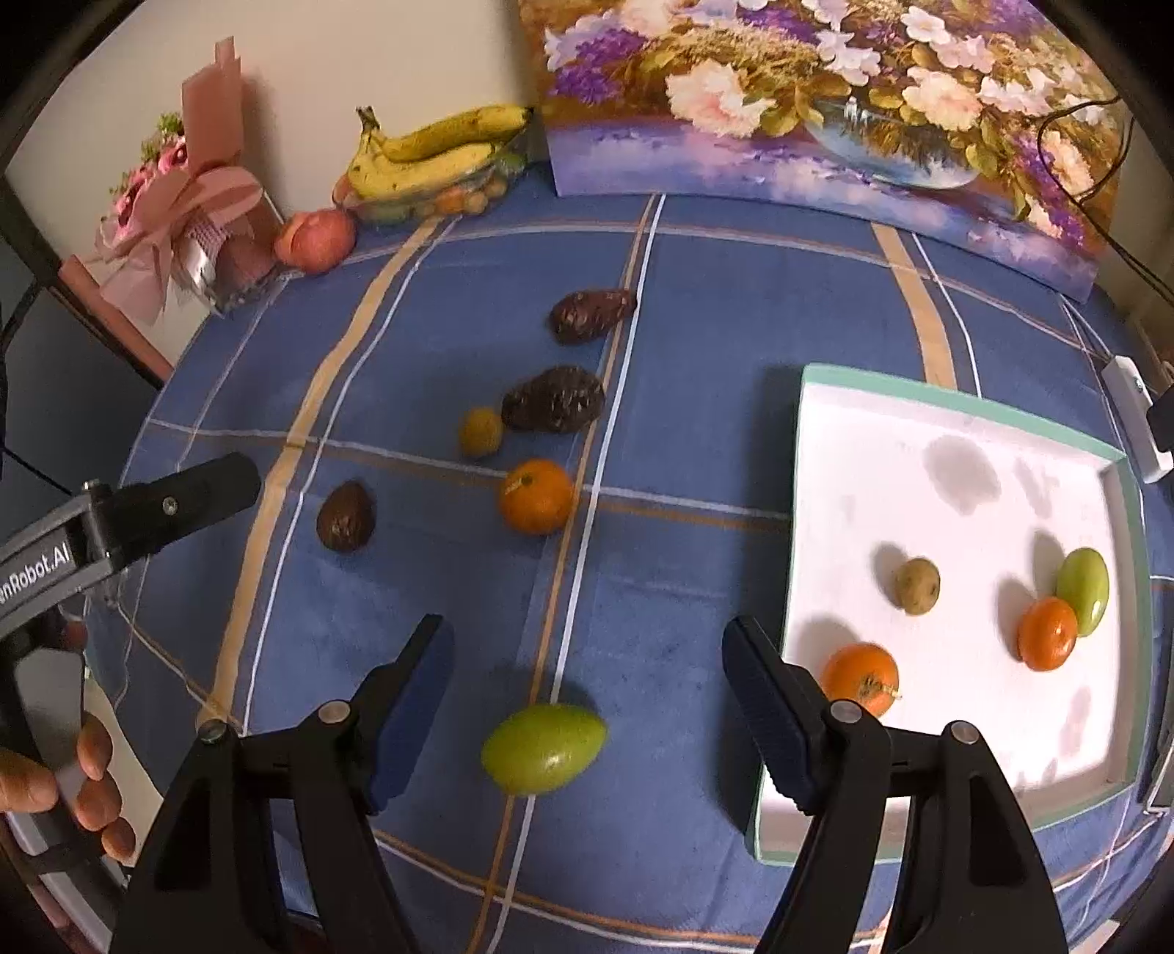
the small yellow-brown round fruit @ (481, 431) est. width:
2.5 centimeters.
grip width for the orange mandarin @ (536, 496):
3.6 centimeters.
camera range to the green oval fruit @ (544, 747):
15.6 centimeters.
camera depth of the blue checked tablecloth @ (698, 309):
26.4 centimeters.
